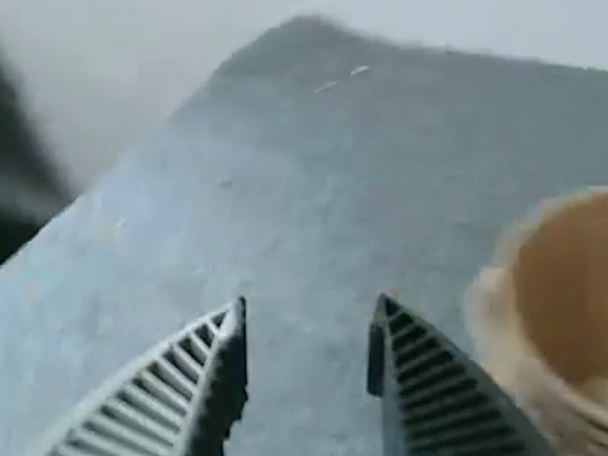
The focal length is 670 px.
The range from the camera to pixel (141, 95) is 89.4 cm.
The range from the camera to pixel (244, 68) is 62.3 cm.
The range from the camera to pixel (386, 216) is 45.1 cm.
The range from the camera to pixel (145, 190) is 53.0 cm.
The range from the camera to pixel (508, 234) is 41.7 cm.
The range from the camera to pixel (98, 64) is 89.7 cm.
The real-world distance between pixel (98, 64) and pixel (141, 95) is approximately 7.3 cm.
